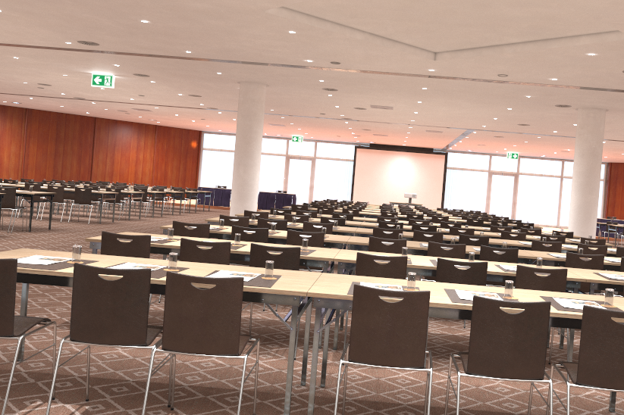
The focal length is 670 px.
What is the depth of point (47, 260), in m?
4.501
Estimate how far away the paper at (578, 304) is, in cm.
441.6
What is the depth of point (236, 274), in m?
4.473
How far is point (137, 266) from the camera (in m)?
4.484
